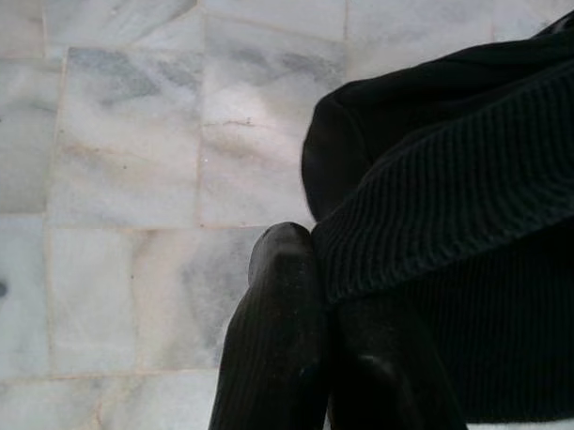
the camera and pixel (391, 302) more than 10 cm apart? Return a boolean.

false

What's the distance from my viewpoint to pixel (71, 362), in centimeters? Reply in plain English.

Pixel (71, 362) is at a depth of 66.1 cm.

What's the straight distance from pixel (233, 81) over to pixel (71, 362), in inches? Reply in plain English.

Measured point to point, pixel (233, 81) and pixel (71, 362) are 23.8 in apart.

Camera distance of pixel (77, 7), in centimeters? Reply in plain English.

The depth of pixel (77, 7) is 76.6 cm.

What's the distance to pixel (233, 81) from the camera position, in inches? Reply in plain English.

The estimated depth of pixel (233, 81) from the camera is 30.0 in.

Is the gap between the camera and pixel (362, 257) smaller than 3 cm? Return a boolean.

false

